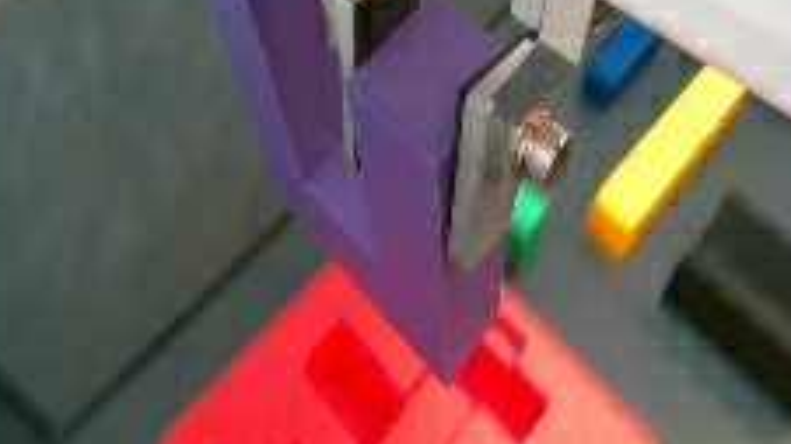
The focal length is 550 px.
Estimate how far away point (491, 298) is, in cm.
20.6
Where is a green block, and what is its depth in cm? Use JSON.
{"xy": [530, 204], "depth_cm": 44.2}
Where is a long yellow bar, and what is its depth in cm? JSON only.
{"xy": [638, 194], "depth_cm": 45.3}
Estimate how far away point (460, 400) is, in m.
0.38
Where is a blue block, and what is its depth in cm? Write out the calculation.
Location: (617, 61)
Edge pixels: (603, 50), (635, 76)
Apparent size = √((635 − 603)² + (76 − 50)²) = 41 px
Physical size ≈ 3.8 cm
Depth = focal length × physical size ÷ apparent size = 550 × 3.8 ÷ 41 = 51.0 cm
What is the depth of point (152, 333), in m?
0.45
